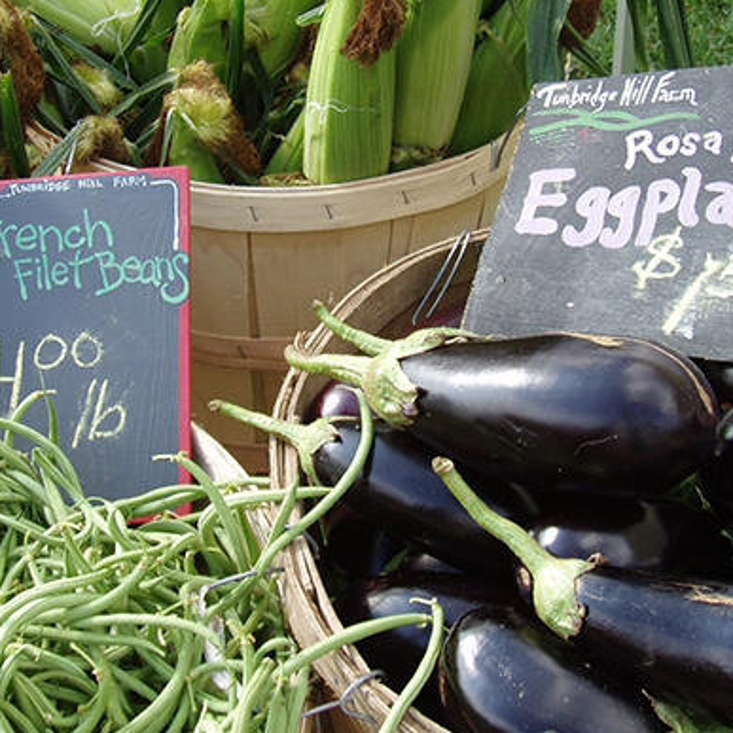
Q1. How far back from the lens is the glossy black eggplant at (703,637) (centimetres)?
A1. ~54.4 centimetres

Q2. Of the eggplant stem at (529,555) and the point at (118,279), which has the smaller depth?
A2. The eggplant stem at (529,555)

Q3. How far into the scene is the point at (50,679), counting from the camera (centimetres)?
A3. ~55.5 centimetres

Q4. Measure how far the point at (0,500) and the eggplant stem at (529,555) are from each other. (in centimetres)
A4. ~22.7 centimetres

